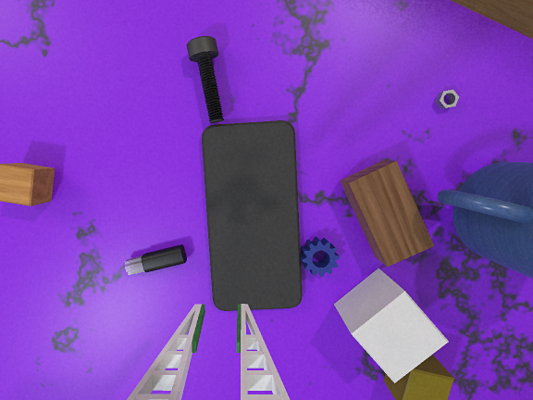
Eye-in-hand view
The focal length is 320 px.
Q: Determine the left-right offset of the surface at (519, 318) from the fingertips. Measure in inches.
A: right 9.4 inches
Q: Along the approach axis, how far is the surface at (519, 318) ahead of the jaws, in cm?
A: 11.3 centimetres
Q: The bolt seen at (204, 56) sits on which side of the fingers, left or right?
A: left
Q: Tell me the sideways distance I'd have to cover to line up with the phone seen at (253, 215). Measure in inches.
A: right 0.7 inches
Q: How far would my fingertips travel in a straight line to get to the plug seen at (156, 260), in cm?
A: 12.0 centimetres
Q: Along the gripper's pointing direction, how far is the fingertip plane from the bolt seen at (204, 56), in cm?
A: 10.2 centimetres
